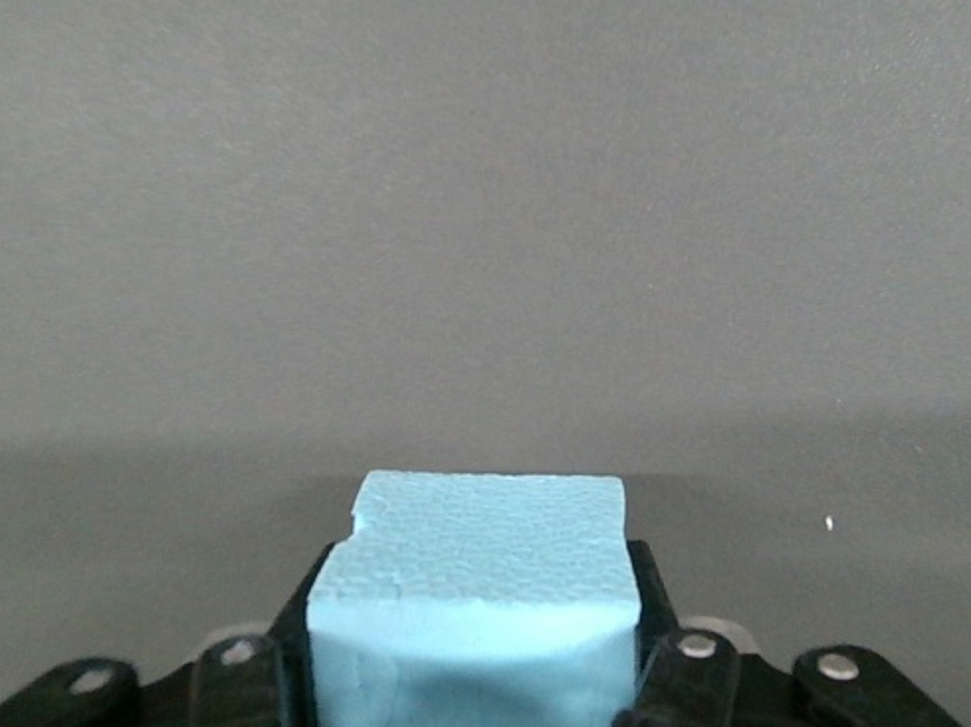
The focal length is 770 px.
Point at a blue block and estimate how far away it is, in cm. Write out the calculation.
Position in the image: (472, 617)
Endpoints: (310, 630), (633, 630)
Size in pixels = 633 - 310 = 323 px
Actual size ≈ 5.1 cm
Distance = focal length * actual size / size in pixels = 770 * 5.1 / 323 = 12.2 cm
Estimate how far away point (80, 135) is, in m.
0.209
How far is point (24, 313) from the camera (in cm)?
21.3
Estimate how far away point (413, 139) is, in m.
0.206
